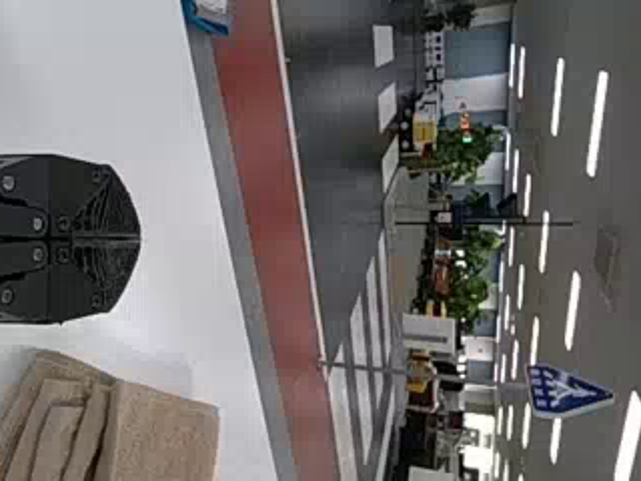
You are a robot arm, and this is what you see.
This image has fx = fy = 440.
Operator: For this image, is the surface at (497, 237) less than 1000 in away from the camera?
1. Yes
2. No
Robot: 1
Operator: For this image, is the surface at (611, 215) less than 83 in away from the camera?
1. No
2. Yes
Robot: 1
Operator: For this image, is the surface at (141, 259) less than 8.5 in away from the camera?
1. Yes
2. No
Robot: 2
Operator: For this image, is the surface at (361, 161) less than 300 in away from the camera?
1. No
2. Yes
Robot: 2
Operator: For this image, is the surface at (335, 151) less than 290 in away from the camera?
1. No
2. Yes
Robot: 2
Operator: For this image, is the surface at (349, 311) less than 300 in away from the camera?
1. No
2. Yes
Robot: 2
